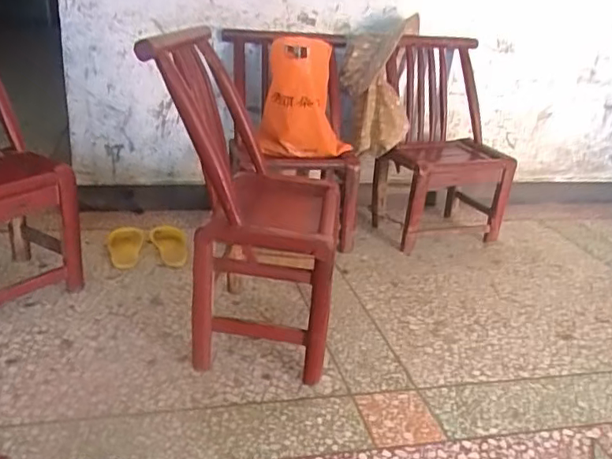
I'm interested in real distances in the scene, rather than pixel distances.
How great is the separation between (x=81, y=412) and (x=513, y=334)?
100.8 centimetres

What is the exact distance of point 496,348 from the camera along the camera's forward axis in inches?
53.74

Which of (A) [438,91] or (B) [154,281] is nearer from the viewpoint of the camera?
(B) [154,281]

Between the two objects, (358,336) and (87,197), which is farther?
(87,197)

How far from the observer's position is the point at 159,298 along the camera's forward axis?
4.714 feet

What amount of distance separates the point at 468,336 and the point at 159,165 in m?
1.105

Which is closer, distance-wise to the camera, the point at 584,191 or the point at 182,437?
the point at 182,437

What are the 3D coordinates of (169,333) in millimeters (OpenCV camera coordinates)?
(-319, 241, 1303)

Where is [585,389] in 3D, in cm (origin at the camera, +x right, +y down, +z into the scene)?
(61.0, 34.9, 126.1)

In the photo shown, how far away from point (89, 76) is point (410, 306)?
117.9 cm

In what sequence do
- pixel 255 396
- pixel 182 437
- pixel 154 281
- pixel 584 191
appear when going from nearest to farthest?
pixel 182 437, pixel 255 396, pixel 154 281, pixel 584 191

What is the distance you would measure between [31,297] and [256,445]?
709 millimetres

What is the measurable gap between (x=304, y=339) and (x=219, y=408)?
0.217 metres

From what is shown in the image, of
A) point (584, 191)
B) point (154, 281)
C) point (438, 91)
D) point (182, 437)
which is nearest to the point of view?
point (182, 437)

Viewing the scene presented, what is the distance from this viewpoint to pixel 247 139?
1.360 m

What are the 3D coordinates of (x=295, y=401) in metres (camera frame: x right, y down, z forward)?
(-0.022, 0.342, 1.127)

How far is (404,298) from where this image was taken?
1.548m

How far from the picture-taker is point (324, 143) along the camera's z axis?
5.545 ft

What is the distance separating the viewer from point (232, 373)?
1.194 metres

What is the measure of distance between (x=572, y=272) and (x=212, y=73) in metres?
1.279

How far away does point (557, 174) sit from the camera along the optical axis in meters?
2.350

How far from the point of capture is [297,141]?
1.755 m

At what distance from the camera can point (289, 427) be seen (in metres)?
1.063
